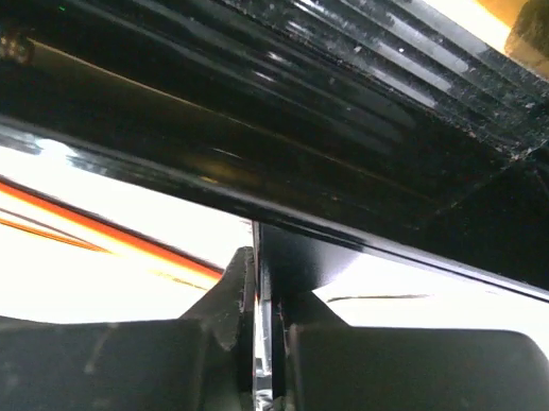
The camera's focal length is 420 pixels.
pixel x=244, y=18 distance from viewpoint = 3 inches
Euclidean distance pixel x=136, y=222 to pixel x=244, y=18 = 3 inches
camera depth of pixel x=136, y=222 = 5 inches
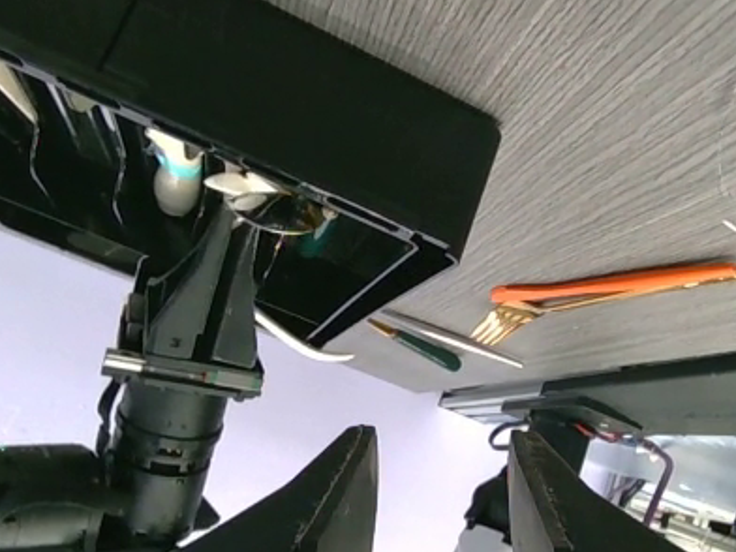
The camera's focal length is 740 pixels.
pixel x=190, y=32 distance from viewpoint = 9 inches
Euclidean distance pixel x=502, y=496 to pixel x=47, y=64 = 22 inches
camera depth of pixel x=14, y=59 = 9 inches
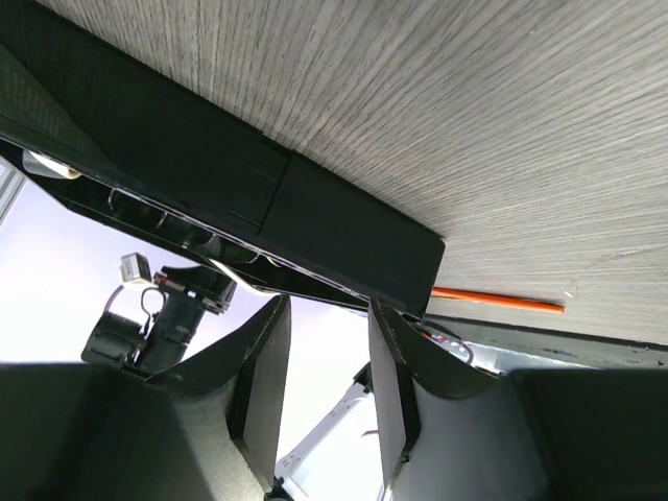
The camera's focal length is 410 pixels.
pixel x=553, y=82 distance from viewpoint = 4 inches
Euclidean distance pixel x=553, y=82 to pixel x=15, y=164 = 10 inches
camera depth of pixel x=220, y=120 = 7 inches
